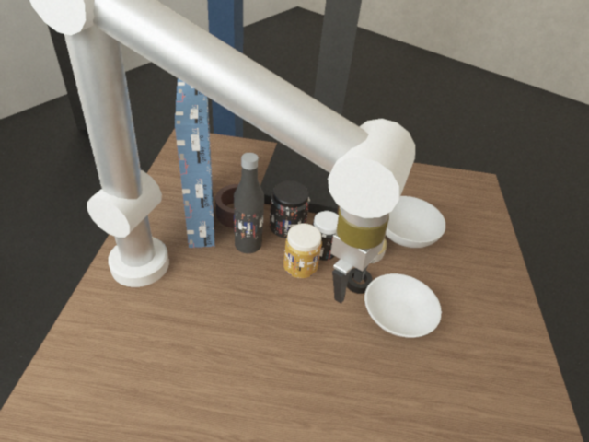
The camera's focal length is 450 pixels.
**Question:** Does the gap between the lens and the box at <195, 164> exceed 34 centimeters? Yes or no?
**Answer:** Yes.

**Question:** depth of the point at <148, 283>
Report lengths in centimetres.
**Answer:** 87.4

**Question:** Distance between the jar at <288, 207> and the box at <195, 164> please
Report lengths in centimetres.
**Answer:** 22.2

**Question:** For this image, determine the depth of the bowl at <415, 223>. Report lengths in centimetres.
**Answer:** 107.0

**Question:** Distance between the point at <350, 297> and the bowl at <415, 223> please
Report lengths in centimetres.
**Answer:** 28.7

